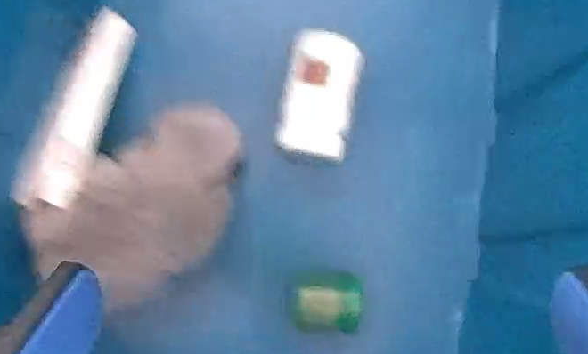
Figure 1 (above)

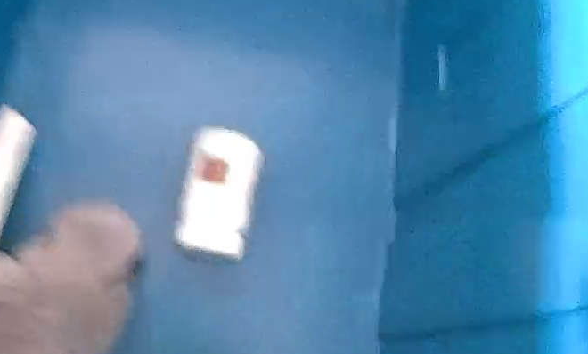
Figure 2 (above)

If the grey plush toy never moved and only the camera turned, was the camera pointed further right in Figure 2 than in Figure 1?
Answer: yes
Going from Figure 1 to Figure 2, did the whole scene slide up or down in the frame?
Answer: down
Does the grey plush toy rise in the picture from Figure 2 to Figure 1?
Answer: yes
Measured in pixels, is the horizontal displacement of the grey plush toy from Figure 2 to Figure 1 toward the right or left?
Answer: right
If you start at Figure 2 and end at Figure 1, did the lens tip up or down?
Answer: down
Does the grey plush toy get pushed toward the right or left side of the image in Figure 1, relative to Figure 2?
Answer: right
